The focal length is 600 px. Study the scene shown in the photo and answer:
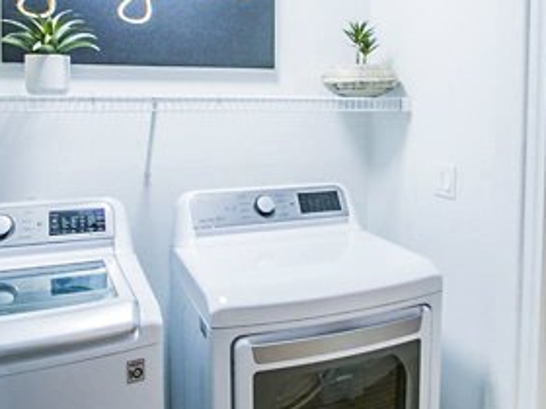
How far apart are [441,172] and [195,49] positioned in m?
0.97

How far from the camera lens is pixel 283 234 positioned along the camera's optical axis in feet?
6.62

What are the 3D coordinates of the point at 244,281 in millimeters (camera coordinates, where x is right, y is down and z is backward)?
(-64, 187, -1538)

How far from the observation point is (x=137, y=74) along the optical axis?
6.90 ft

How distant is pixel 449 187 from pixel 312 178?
0.61m

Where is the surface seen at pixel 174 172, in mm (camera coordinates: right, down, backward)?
(-342, -122, -2185)

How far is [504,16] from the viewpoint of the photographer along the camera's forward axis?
1.62 m

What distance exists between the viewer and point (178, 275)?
186 centimetres

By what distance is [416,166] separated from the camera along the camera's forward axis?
2.13m

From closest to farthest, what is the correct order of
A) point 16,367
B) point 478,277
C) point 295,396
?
point 16,367 < point 295,396 < point 478,277

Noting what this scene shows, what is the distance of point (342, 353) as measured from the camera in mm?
1506

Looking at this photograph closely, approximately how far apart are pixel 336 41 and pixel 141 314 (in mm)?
1421

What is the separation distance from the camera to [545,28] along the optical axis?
148 cm

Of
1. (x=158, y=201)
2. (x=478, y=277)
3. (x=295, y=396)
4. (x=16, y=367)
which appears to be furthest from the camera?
(x=158, y=201)

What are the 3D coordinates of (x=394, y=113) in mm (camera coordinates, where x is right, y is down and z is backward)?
(473, -351, -2236)

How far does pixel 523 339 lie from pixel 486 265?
242 millimetres

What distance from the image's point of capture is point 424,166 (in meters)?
2.08

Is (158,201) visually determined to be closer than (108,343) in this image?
No

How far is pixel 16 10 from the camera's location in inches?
75.8

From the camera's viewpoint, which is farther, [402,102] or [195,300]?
[402,102]

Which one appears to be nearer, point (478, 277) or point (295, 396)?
point (295, 396)

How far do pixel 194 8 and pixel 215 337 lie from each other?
1.22 meters

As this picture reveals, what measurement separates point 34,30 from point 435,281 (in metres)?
1.45
